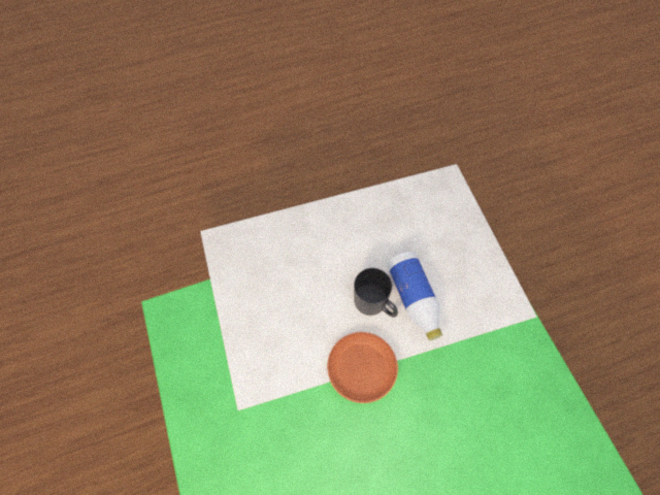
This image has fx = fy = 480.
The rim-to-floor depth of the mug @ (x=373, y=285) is 2.9 inches.
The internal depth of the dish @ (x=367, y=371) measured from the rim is 0.8 inches.
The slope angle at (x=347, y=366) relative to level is 0°.
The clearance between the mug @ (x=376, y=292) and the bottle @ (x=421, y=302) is 0.7 inches.
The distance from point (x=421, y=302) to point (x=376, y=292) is 4.1 inches.
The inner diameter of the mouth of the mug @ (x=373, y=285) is 2.8 inches.
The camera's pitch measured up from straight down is 27°.
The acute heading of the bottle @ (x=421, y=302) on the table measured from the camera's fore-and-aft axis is 18°.
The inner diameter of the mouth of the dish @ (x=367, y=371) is 4.9 inches.
